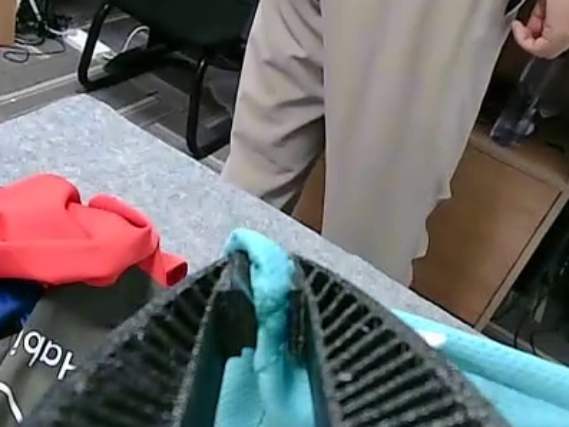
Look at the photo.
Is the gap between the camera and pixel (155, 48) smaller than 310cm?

yep

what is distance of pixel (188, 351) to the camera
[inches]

4.0in

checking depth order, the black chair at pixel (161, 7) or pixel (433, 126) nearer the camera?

pixel (433, 126)

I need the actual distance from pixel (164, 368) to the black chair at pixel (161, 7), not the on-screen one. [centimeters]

183.0cm

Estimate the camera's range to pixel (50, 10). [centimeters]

238.2cm

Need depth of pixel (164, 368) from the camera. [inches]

3.9in

